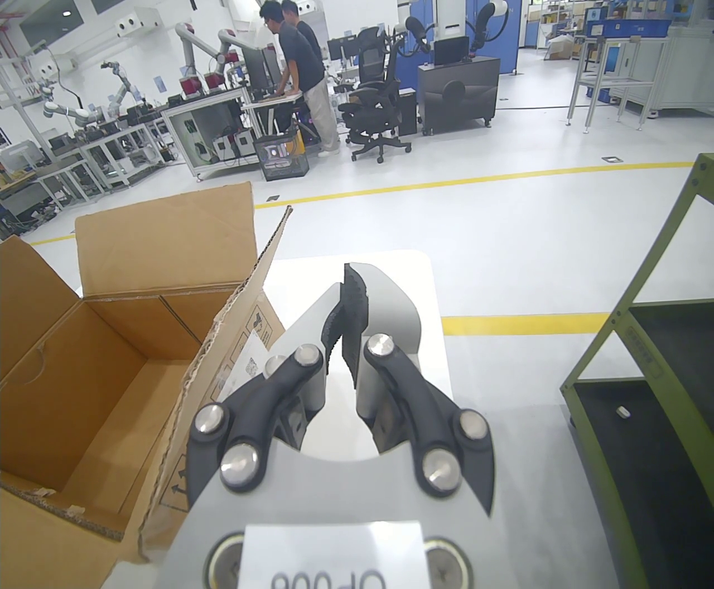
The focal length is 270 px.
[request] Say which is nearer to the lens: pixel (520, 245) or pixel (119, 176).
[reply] Pixel (520, 245).
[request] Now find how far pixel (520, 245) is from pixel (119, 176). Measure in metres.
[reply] About 5.16 metres.
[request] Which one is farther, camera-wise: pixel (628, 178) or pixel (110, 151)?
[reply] Pixel (110, 151).
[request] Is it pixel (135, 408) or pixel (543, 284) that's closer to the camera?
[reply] Pixel (135, 408).
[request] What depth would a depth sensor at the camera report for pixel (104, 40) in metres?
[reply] About 4.02 metres.
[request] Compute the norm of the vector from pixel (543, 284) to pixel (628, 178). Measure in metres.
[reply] About 1.50 metres.
